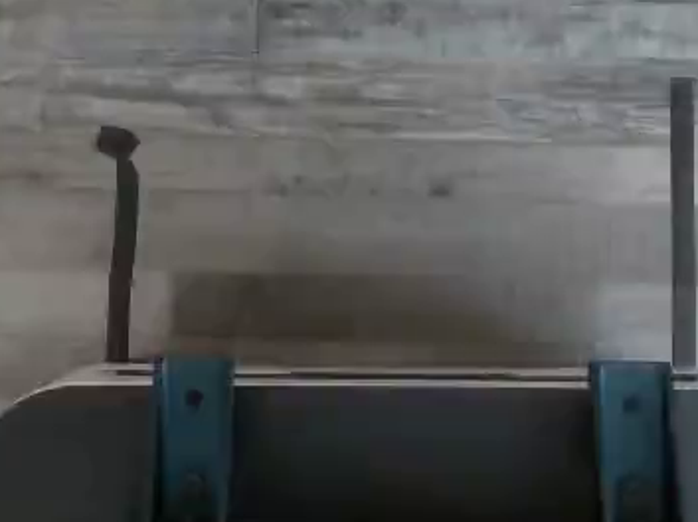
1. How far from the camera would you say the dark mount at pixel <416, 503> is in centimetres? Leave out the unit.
67
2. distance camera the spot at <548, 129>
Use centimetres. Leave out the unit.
98
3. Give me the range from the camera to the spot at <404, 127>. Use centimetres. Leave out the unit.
98
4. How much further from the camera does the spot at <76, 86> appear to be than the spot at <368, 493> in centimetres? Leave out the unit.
31
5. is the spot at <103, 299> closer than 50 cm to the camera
Nope
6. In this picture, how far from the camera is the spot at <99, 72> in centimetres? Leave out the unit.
98
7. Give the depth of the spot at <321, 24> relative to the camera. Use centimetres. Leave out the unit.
98
